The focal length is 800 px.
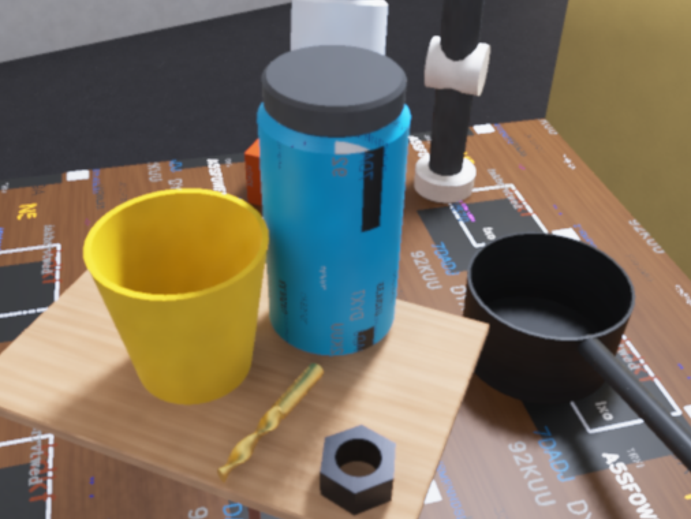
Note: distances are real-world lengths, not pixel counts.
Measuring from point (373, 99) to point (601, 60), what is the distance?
71.82 inches

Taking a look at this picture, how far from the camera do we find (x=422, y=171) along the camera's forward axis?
42.61 inches

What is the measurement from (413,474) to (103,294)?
0.161 metres

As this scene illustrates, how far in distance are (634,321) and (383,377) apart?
23.16 inches

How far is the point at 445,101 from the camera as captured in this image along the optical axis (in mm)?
1007

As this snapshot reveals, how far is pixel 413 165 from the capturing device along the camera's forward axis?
1.158m

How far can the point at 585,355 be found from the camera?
0.744 m

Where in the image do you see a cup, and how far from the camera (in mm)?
(178, 260), 412 mm

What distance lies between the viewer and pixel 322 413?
390 millimetres

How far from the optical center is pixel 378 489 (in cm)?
34.1

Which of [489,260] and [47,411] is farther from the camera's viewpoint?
[489,260]

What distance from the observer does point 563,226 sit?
1049 millimetres

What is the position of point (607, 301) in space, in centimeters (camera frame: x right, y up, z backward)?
(28.6, -4.5, -86.4)

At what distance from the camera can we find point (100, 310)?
0.444 metres

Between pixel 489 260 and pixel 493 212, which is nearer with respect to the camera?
pixel 489 260

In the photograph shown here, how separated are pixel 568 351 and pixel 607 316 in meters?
0.135

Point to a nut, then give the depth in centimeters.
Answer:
(363, 451), 36.3 centimeters

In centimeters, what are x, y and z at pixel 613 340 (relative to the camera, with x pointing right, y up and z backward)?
(26.3, -8.0, -77.5)

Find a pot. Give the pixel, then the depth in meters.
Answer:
(561, 305), 0.921 meters

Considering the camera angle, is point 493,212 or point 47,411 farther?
point 493,212

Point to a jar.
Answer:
[332,194]
